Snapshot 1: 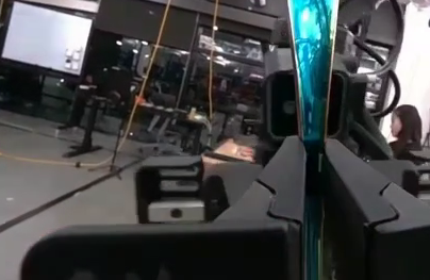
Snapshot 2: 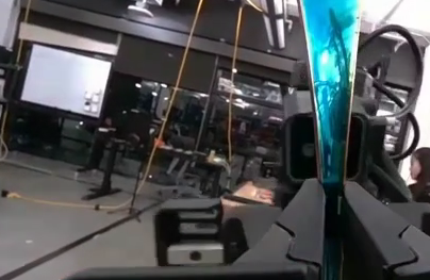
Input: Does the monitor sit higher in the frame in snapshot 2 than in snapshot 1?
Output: No
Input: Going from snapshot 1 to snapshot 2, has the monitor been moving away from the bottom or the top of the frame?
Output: The top
